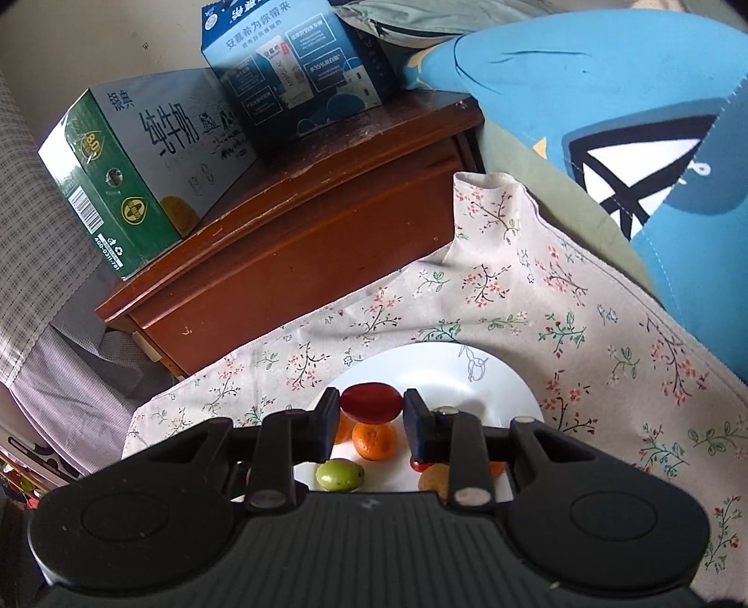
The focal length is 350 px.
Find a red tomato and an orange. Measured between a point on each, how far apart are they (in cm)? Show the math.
Red tomato: pixel (372, 401), depth ≈ 13.5 cm
Orange: pixel (375, 442), depth ≈ 23.3 cm
Offset across the image ≈ 5.5 cm
Depth offset = 23.3 - 13.5 = 9.8 cm
Total distance = √(offset across the image² + depth offset²) = √(5.5² + 9.8²) = 11.2 cm
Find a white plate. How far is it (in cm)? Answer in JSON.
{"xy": [468, 379], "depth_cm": 25.8}
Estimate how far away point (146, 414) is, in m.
0.424
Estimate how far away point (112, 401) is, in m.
0.502
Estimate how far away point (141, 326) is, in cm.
38.0
